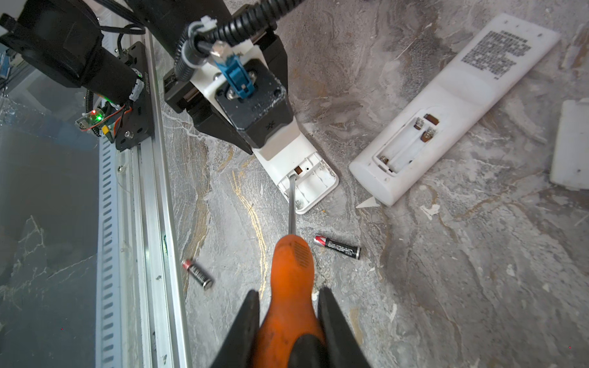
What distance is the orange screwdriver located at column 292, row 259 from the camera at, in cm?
Around 10.4 cm.
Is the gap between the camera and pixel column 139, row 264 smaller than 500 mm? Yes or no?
Yes.
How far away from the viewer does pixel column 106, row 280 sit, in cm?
Around 28.0 cm.
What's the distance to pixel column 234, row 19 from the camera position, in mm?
Around 91 mm.
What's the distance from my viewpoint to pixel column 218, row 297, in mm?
Around 228 mm.
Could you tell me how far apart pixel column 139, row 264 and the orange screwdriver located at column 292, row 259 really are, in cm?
Around 26.5 cm.
